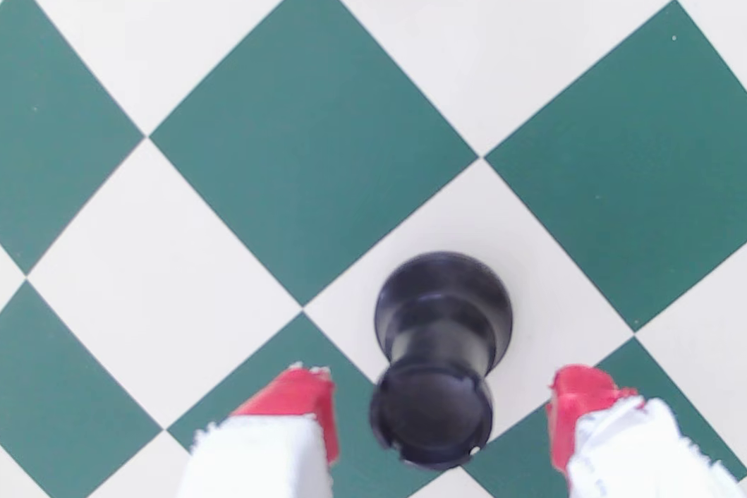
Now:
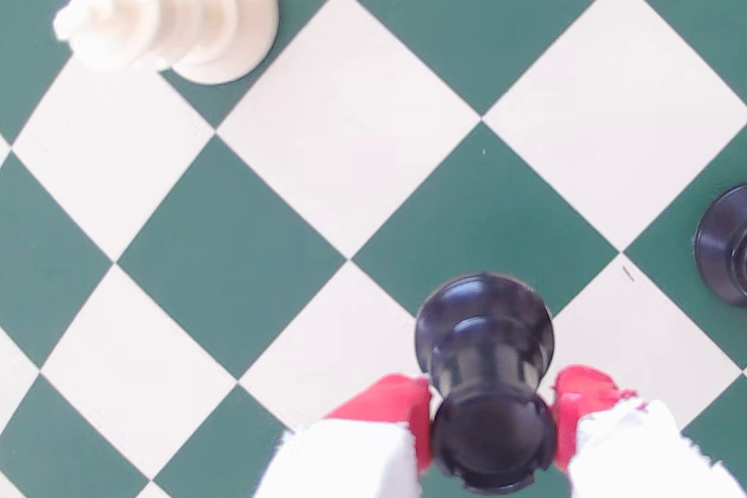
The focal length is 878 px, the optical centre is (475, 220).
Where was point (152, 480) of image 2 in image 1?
[165, 430]
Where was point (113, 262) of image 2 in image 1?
[145, 137]
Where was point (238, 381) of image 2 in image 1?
[304, 308]
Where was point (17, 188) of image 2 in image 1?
[22, 31]
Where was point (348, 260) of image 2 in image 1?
[480, 158]
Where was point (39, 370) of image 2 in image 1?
[26, 277]
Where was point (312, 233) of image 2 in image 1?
[435, 118]
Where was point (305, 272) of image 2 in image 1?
[415, 169]
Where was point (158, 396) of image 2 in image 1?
[185, 321]
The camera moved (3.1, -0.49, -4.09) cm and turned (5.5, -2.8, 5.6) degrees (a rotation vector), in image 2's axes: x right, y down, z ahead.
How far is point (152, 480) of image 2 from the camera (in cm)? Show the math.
Same point in image 1: (165, 430)
Lens distortion: too large to triangulate
Depth ≈ 18.1 cm
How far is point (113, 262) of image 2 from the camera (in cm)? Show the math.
Same point in image 1: (145, 137)
Lens distortion: too large to triangulate
Depth ≈ 17.1 cm
